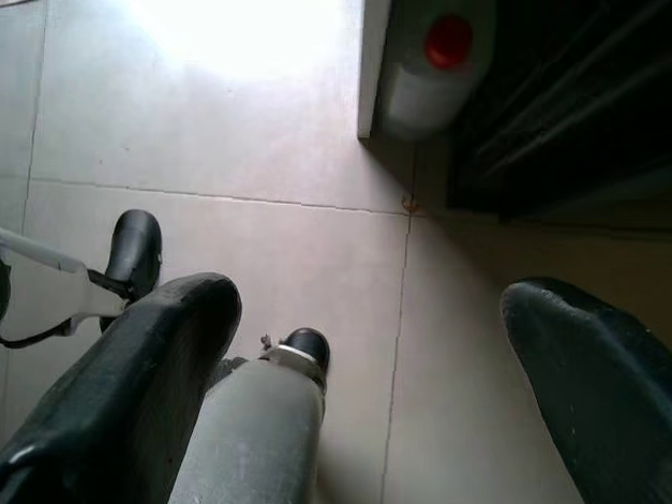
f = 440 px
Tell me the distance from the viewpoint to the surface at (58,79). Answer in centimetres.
65.5 centimetres.
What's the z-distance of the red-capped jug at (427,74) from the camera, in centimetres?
43.0 centimetres.
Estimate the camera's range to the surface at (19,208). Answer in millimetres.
667 millimetres.
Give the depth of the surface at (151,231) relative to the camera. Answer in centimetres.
62.1 centimetres.
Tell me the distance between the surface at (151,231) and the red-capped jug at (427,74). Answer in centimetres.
43.1 centimetres.
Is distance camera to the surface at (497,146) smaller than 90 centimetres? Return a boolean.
True
